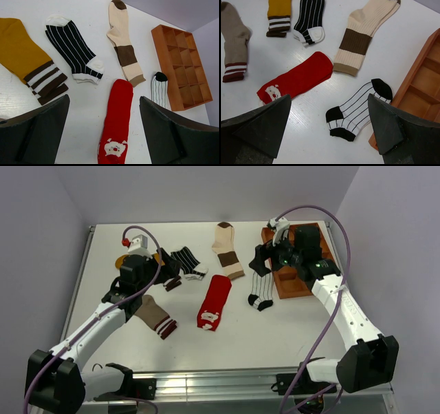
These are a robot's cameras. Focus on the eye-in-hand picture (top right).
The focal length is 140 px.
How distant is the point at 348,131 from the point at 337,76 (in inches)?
6.04

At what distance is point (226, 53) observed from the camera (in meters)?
0.445

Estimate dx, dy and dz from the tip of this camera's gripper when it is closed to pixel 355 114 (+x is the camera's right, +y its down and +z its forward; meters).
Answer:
(0.063, 0.070, 0.208)

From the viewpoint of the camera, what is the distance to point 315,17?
1.421ft

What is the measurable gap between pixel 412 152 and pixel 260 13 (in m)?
0.581

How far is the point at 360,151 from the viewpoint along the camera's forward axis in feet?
1.130

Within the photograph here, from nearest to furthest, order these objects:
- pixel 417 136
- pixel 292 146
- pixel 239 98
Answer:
pixel 417 136 < pixel 292 146 < pixel 239 98

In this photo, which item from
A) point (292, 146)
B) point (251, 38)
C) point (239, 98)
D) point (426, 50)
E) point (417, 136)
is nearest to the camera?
point (417, 136)

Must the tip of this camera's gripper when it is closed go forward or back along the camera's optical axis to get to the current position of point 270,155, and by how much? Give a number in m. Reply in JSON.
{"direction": "back", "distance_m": 0.047}

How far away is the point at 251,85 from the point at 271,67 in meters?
0.087

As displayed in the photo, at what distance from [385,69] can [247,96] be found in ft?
1.395

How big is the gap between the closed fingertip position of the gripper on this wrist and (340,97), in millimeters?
233

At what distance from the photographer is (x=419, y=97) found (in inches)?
13.57

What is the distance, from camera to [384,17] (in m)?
0.411

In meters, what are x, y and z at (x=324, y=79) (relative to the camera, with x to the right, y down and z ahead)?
(-0.025, -0.007, 0.393)

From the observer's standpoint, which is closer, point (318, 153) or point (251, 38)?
point (318, 153)

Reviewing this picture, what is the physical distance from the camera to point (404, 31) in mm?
399

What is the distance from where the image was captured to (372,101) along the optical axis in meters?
0.131

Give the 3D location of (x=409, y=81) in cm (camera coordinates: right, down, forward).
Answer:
(18.4, 0.0, 32.1)

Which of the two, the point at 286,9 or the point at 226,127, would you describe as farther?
the point at 286,9

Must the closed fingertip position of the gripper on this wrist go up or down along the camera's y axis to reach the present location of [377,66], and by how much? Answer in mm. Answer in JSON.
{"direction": "up", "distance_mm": 60}

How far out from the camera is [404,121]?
2.94 inches

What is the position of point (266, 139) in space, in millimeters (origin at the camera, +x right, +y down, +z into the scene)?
(-49, 43, 98)

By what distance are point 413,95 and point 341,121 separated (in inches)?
7.91

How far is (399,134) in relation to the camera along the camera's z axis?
0.077m

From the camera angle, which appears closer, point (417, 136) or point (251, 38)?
point (417, 136)

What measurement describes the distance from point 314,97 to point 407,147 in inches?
13.11
